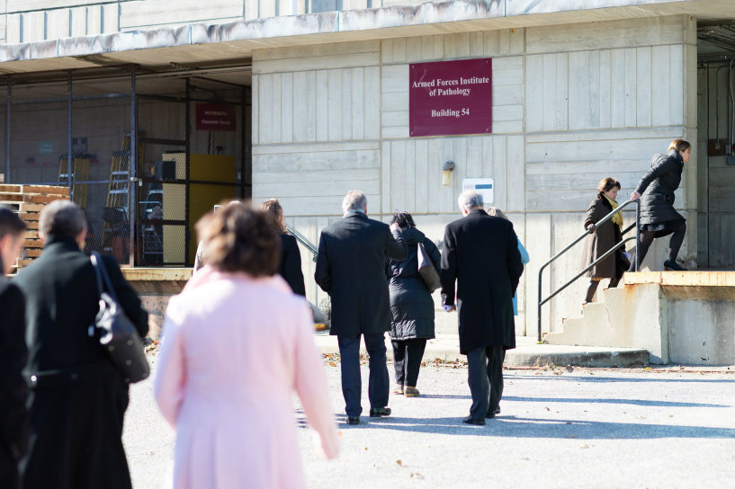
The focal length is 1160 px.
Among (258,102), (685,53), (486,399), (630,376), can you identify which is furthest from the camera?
(258,102)

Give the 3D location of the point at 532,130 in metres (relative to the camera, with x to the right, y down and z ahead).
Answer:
(2.32, -1.60, 16.30)

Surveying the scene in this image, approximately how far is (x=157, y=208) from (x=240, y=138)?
2.90m

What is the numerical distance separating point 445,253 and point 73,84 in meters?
13.8

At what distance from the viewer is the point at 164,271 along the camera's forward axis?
57.1 feet

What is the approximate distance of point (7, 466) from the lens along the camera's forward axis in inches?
157

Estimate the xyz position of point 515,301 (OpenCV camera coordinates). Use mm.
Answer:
(2089, 809, 16375)

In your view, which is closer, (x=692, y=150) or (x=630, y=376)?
(x=630, y=376)

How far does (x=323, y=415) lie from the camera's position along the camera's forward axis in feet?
12.3

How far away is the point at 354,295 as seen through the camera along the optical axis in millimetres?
9187

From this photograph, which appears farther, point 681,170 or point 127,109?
point 127,109

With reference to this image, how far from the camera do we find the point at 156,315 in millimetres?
17424

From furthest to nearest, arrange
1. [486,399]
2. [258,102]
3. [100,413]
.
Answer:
[258,102] → [486,399] → [100,413]

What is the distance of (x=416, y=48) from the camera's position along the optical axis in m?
17.0

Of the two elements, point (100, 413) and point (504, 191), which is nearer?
point (100, 413)

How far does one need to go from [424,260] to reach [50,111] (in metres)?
12.8

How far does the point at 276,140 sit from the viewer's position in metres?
18.2

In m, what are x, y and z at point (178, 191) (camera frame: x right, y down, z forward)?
(-3.42, -0.97, 21.01)

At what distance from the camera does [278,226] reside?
861cm

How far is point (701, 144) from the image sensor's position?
1869 cm

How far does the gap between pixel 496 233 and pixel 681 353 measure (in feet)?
18.8

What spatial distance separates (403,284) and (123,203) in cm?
1025

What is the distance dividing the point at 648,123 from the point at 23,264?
9.16 meters
